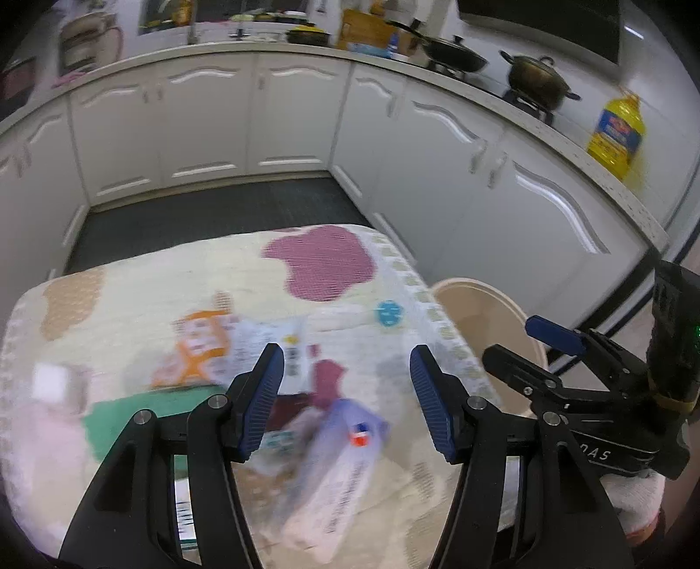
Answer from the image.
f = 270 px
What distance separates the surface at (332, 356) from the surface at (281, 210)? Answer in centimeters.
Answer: 109.1 centimeters
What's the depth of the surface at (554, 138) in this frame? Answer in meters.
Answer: 0.378 meters
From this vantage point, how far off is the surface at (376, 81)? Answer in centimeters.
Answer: 88.4 centimeters
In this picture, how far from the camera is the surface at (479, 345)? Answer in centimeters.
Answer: 51.7 centimeters
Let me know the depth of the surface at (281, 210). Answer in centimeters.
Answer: 120.3 centimeters
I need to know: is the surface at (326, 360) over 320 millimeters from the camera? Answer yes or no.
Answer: no
